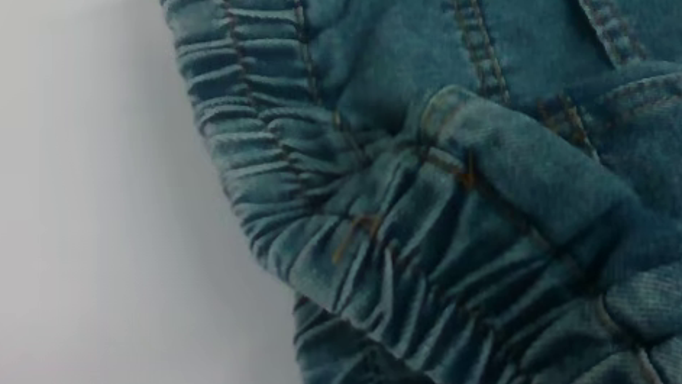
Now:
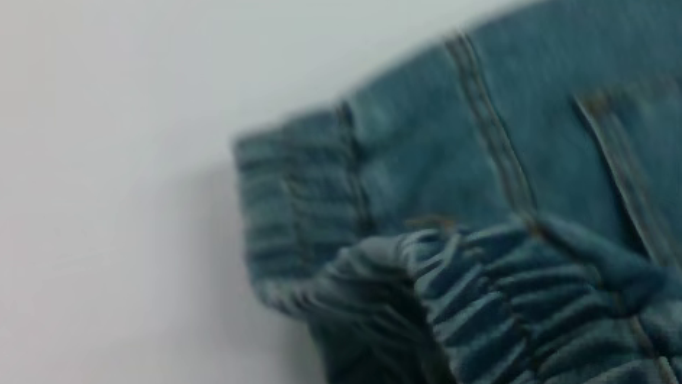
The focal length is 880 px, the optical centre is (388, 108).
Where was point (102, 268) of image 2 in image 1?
[36, 92]
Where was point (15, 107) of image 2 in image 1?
out of view
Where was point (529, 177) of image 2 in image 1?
out of view
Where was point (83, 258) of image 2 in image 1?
[16, 83]
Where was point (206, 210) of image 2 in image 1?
[139, 26]
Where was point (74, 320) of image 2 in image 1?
[13, 144]
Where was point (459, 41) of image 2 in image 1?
out of view
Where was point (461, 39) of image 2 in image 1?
out of view
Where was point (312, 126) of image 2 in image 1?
out of view
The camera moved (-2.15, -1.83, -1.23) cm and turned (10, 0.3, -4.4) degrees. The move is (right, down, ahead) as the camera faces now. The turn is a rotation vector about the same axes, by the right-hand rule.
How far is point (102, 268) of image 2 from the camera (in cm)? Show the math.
In image 1: (36, 92)
Lens distortion: small
Corrected for the turn = (36, 92) rotated by (-10, -0.3, 4.4) degrees = (24, 219)
Shift in x = 24 - 102 = -78 px
Pixels from centre = 24 - 388 = -364 px
Depth = (focal length * move right - pixels from centre * move ahead) / shift = (880 * (-2.15) - (-364) * (-1.23)) / (-78) = (-1892 - 447.72) / (-78) = -2339.72 / (-78) = 30.0 cm
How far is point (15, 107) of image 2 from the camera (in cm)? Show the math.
In image 1: out of view, so can't triangulate
Depth by eye ≈ 34.4 cm
